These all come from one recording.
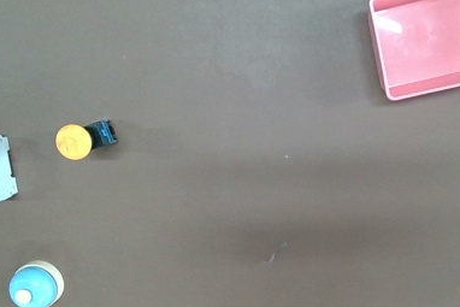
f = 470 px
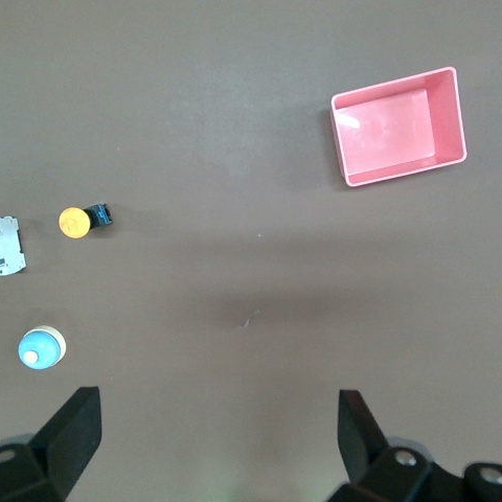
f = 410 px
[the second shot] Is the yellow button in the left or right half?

Left.

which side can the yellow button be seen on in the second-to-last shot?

Left.

